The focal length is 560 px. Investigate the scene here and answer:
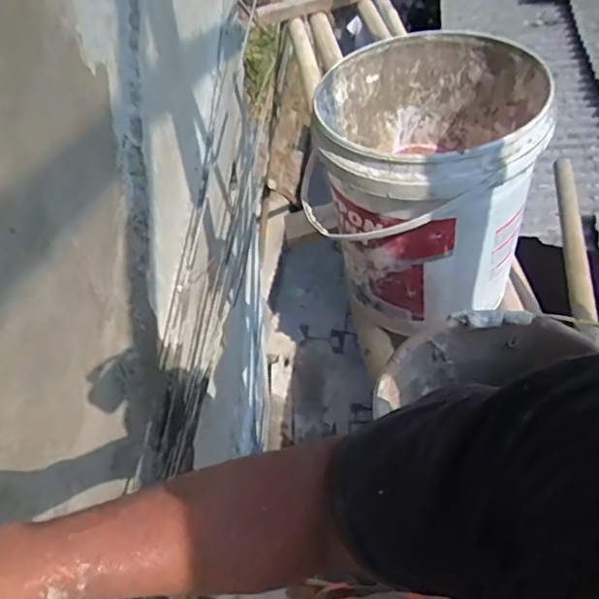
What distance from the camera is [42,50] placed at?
2.001ft

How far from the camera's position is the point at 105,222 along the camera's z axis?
0.81 metres

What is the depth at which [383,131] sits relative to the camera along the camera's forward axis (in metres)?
0.95

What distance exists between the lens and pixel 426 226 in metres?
0.73

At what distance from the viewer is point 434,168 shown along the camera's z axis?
0.66 meters

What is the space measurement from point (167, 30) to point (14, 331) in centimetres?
76.0

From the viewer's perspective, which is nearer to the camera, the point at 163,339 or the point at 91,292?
the point at 91,292

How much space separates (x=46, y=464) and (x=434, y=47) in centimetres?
78.2

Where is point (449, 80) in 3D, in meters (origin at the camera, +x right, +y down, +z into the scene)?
(0.232, -0.339, 0.875)

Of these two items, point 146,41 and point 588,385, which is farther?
point 146,41

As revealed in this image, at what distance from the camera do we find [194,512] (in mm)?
362

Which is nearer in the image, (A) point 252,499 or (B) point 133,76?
(A) point 252,499

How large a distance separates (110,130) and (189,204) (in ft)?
1.51

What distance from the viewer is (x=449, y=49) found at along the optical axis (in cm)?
84.9

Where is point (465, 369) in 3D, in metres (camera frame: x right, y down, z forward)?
(0.231, 0.098, 0.784)

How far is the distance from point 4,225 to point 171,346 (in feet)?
1.87

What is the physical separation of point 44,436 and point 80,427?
0.351 ft

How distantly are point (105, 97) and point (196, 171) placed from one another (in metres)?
0.57

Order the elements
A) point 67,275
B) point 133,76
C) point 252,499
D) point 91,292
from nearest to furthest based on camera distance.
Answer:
point 252,499, point 67,275, point 91,292, point 133,76

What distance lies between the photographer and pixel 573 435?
240 mm

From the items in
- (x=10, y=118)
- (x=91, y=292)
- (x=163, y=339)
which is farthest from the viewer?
(x=163, y=339)

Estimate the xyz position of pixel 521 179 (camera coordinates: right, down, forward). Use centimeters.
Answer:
(28.1, -15.1, 71.4)

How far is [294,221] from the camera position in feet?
3.66
